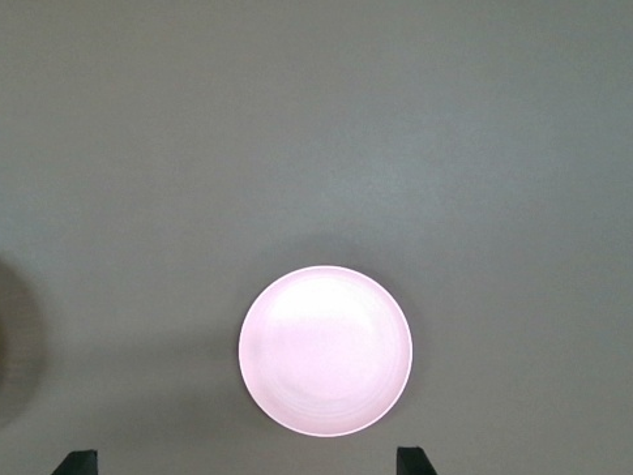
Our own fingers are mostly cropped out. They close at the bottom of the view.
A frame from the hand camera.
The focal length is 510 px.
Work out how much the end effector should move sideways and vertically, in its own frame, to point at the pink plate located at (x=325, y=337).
Right by 6.6 cm, down by 6.2 cm.

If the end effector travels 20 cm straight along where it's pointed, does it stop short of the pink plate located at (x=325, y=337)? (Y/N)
Y.

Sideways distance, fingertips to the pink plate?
Right by 6.6 cm.

